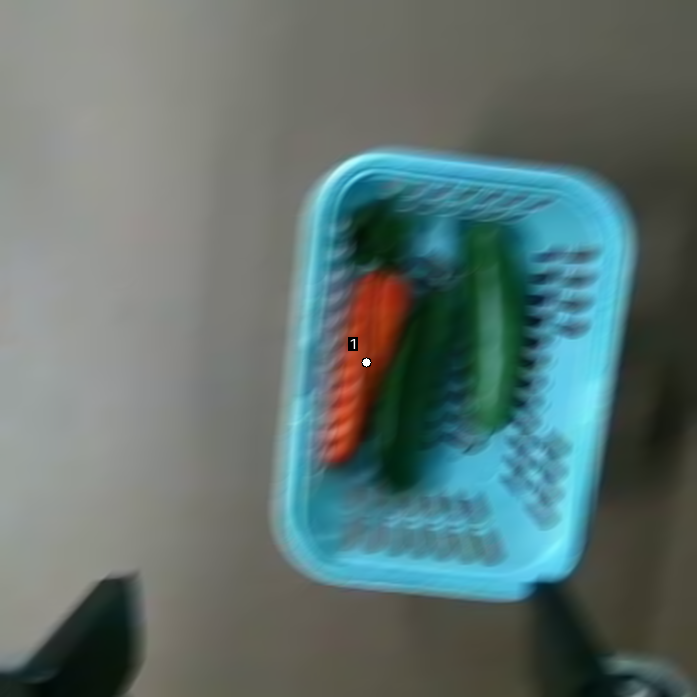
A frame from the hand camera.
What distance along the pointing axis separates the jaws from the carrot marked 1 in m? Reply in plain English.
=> 0.375 m along the approach axis.
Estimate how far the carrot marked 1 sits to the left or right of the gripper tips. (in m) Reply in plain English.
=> Around 0.002 m to the right.
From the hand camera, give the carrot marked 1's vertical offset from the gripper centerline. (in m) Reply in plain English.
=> Just 0.003 m up.
